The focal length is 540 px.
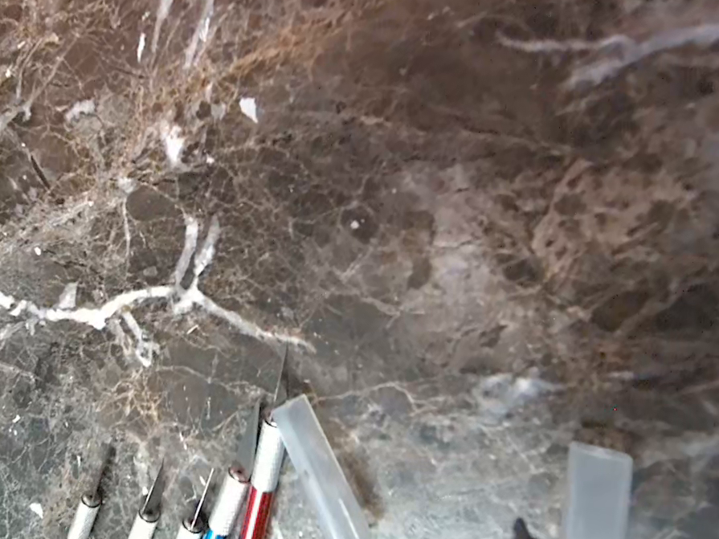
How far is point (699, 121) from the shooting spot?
0.13 metres

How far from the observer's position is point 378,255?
15.4 centimetres

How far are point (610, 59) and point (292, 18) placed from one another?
8.0 cm

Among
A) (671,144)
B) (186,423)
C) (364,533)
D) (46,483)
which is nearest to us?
(671,144)

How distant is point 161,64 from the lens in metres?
0.17

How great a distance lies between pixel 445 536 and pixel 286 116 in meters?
0.12

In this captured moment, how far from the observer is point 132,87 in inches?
6.98

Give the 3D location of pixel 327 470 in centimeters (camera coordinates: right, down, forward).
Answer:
(-1.0, 5.3, 15.7)

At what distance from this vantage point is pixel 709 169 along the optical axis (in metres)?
0.13

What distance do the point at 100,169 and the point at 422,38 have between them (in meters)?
0.12

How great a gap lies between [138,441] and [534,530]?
5.03 inches

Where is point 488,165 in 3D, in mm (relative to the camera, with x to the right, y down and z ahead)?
(30, -24, 144)

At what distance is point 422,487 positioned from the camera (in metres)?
0.16

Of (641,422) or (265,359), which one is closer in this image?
(641,422)

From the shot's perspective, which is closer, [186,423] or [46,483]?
[186,423]

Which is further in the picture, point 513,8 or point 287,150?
point 287,150

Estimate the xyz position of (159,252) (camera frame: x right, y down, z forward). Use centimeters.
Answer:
(-7.0, -0.5, 17.8)

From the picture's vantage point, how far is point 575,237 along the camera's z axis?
0.459 feet

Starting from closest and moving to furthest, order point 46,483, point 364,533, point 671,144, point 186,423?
point 671,144
point 364,533
point 186,423
point 46,483

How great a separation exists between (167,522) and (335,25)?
0.17m

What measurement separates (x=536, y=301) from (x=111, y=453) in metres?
0.15

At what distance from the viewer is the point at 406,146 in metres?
0.15

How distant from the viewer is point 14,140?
0.20 m
